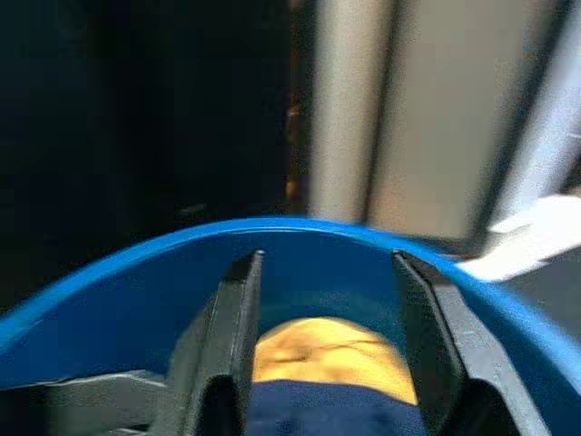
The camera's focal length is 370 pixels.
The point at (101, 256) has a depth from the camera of 26 cm.
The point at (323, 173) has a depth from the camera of 85 cm.
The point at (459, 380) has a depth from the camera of 7 cm.
